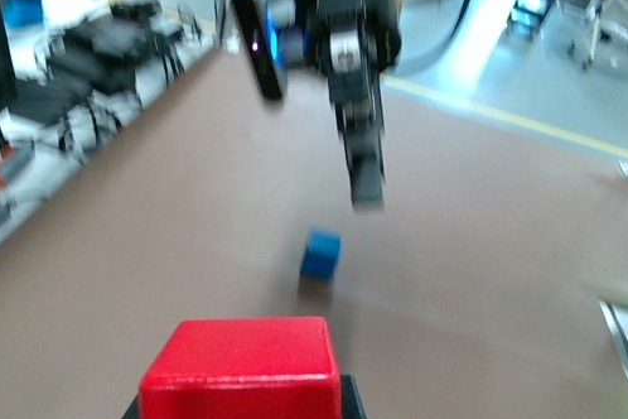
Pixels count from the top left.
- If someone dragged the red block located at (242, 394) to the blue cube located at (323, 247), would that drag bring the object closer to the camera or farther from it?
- farther
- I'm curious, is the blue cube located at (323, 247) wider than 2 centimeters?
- yes
